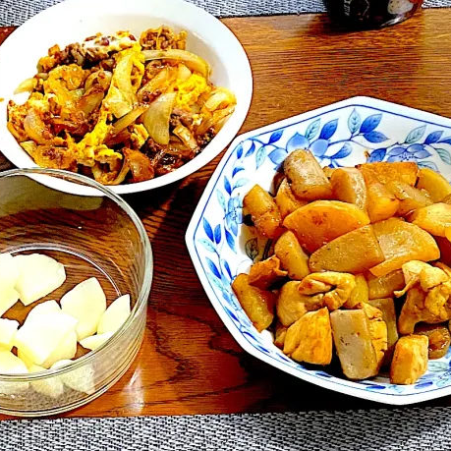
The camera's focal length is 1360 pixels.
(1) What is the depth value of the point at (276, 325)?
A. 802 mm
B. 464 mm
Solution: A
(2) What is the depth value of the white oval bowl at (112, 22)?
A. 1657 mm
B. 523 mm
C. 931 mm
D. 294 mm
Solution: C
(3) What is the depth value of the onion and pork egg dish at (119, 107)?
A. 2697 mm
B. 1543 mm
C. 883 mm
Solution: C
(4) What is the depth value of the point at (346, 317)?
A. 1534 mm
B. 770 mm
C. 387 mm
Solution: B
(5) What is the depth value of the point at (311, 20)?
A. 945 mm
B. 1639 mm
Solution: A
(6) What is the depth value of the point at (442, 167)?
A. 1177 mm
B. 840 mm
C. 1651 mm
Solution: B
